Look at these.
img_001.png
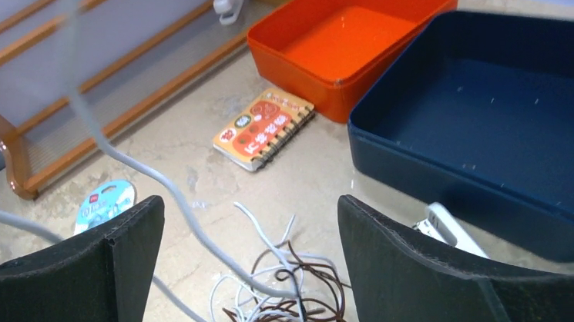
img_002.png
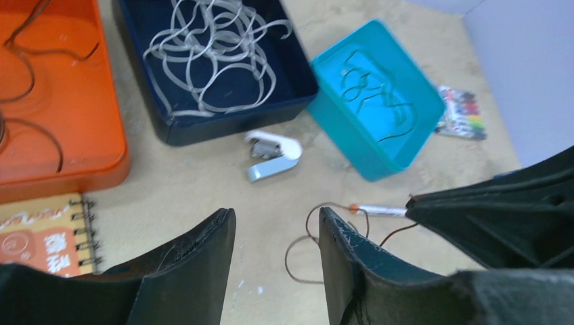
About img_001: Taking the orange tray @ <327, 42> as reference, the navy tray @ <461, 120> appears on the right side in the photo.
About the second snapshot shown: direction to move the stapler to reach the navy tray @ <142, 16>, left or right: left
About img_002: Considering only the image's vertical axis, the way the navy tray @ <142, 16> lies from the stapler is up.
